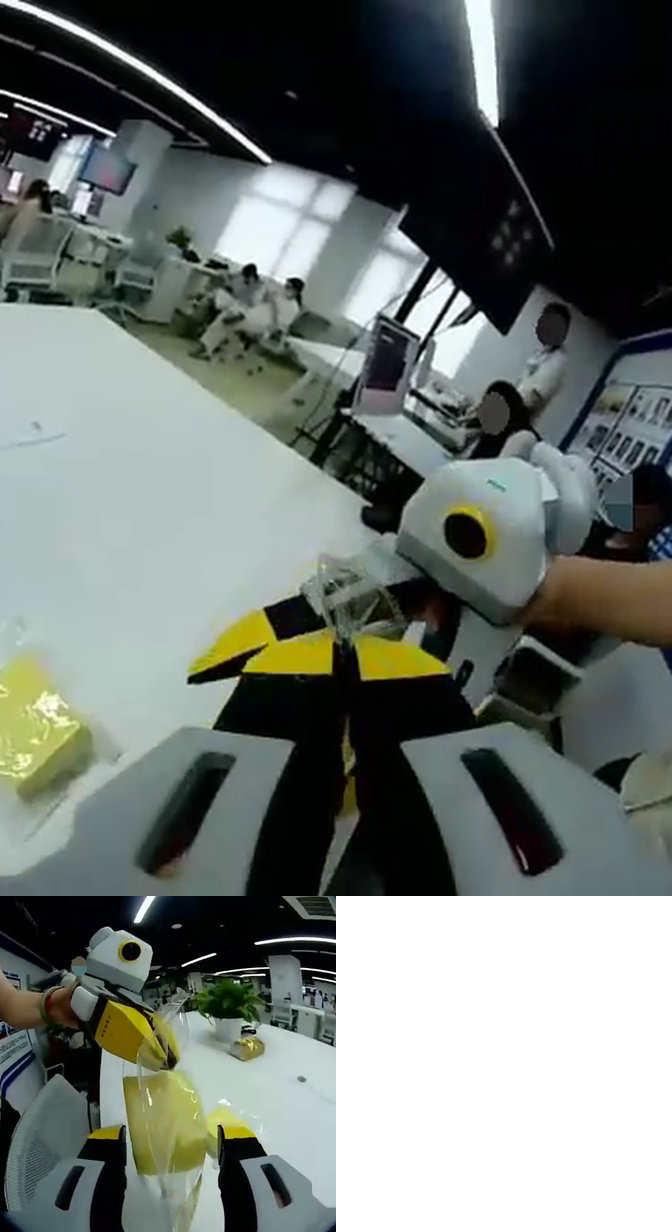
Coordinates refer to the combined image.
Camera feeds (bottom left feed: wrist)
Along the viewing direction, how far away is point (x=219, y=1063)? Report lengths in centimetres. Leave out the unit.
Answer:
54.2
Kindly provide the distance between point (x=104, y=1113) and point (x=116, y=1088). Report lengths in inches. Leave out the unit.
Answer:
4.9
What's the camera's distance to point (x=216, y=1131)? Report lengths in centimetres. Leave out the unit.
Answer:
23.9
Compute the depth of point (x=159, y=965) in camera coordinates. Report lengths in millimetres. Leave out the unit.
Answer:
4850
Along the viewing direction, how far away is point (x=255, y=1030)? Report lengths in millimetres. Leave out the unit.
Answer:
780
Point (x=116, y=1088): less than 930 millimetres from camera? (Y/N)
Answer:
Y
